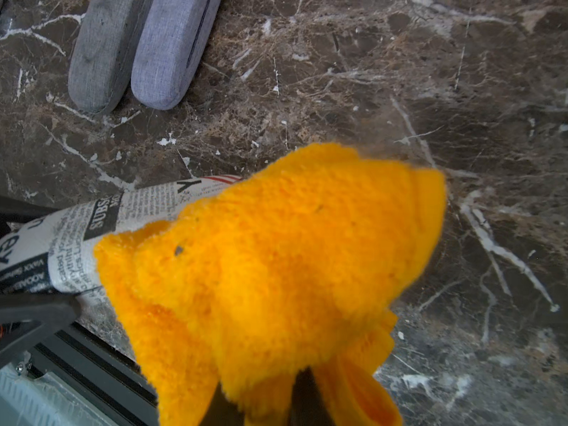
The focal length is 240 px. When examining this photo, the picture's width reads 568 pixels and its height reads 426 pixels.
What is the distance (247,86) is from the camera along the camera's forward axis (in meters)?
0.228

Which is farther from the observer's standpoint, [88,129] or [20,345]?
[88,129]

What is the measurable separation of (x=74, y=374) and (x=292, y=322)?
0.349 meters

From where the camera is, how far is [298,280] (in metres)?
0.063

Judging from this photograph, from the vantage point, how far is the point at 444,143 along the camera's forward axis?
0.618 ft

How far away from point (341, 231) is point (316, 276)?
1.3cm

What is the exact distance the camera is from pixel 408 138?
0.194 metres

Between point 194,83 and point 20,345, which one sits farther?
point 194,83

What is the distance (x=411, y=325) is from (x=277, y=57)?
23.9 cm

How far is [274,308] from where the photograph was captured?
6.1 cm

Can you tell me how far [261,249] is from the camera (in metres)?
0.062

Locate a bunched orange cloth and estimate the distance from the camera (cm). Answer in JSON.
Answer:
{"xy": [277, 257], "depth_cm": 6.2}

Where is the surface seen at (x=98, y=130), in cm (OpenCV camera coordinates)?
(-22.4, -9.3, 27.1)

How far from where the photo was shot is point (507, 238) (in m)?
0.177

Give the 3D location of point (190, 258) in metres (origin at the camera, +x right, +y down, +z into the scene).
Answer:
(-0.026, 0.012, 0.064)

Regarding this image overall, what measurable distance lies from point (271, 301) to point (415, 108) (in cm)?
19.5

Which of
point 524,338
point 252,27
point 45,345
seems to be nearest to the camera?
point 524,338

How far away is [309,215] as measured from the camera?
6.5cm
